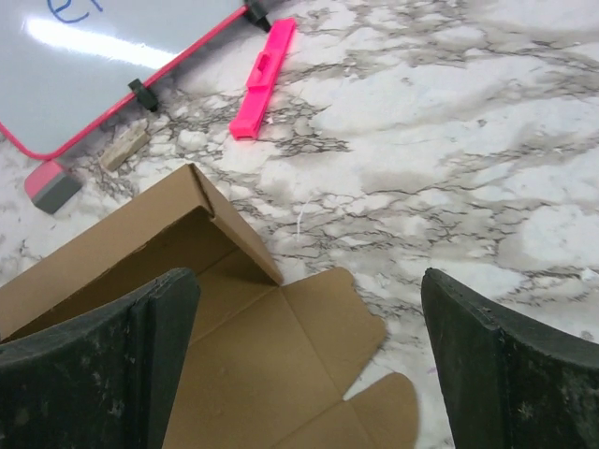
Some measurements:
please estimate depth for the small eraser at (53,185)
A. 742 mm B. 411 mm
B.
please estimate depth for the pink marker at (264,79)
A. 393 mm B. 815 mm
A.
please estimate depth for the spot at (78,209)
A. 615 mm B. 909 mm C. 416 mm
C.
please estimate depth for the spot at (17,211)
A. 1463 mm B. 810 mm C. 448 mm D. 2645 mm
C.
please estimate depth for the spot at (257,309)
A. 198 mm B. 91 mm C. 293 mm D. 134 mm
C.
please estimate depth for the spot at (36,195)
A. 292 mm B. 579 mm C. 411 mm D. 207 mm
C.
